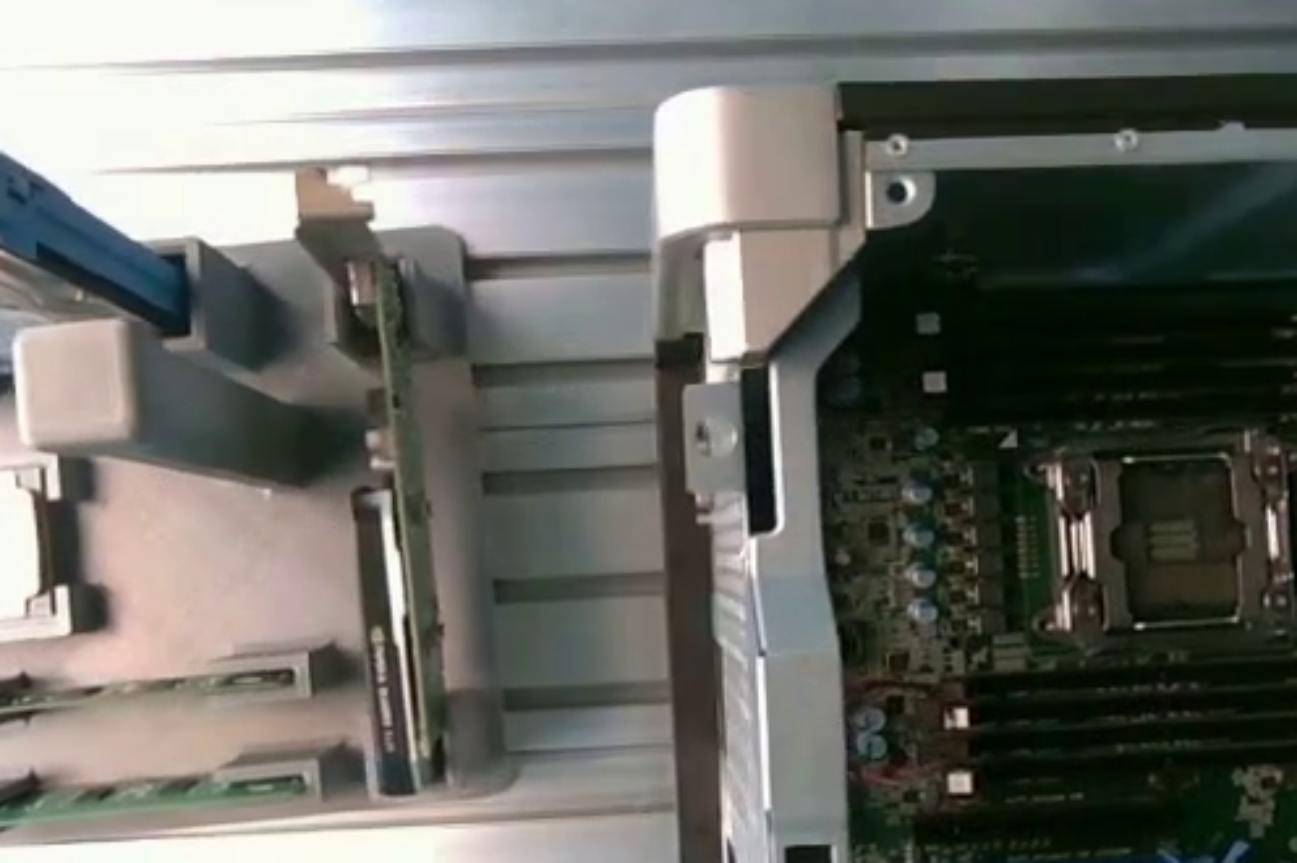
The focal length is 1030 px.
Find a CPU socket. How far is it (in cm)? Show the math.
Location: (1170, 529)
Edges: (1055, 544), (1288, 530)
Size in pixels = √((1288 - 1055)² + (544 - 530)²) = 233 px
Real size ≈ 8.5 cm
Distance from the camera = focal length · real size / size in pixels = 1030 · 8.5 / 233 = 37.6 cm
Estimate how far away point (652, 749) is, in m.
0.376
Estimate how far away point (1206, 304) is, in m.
0.368
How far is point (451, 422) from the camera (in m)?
0.378
